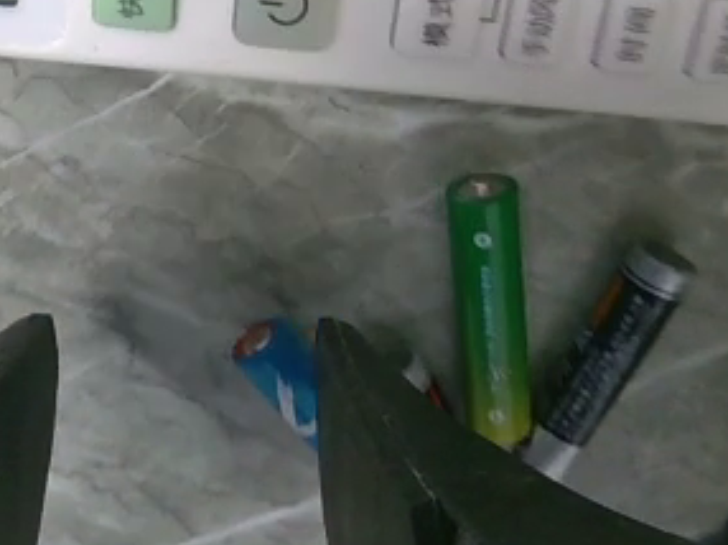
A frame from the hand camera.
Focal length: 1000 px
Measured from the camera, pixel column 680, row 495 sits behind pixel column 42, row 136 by 4 centimetres.
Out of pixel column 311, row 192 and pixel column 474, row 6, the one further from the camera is pixel column 311, row 192.
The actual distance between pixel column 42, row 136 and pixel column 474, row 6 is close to 7 centimetres.
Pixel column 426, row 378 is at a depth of 16 centimetres.
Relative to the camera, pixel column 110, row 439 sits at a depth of 17 centimetres.
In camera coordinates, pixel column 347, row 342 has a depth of 13 centimetres.
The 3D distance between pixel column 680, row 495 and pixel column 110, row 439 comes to 10 centimetres.
